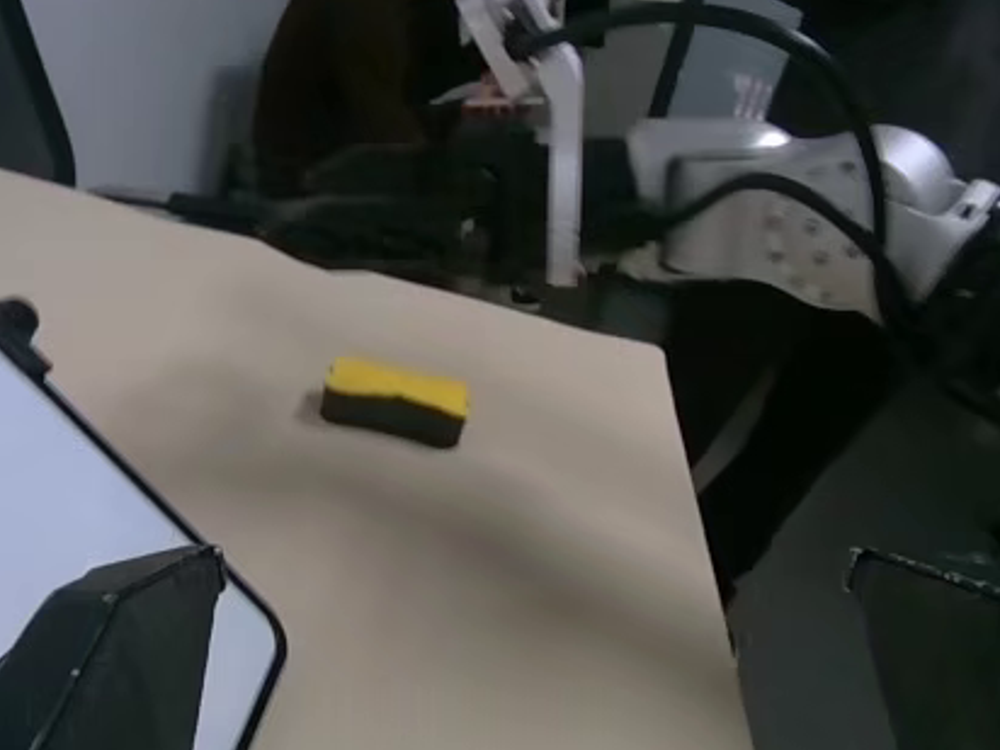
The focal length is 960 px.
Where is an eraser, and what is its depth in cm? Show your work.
Position in the image: (394, 396)
Endpoints: (323, 384), (467, 419)
Span in pixels = √((467 - 323)² + (419 - 384)²) = 148 px
Physical span ≈ 6.9 cm
Distance from the camera = focal length × physical span / span in pixels = 960 × 6.9 / 148 = 44.8 cm
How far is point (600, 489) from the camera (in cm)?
45.5
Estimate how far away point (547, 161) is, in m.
0.323
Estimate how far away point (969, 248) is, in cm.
31.6
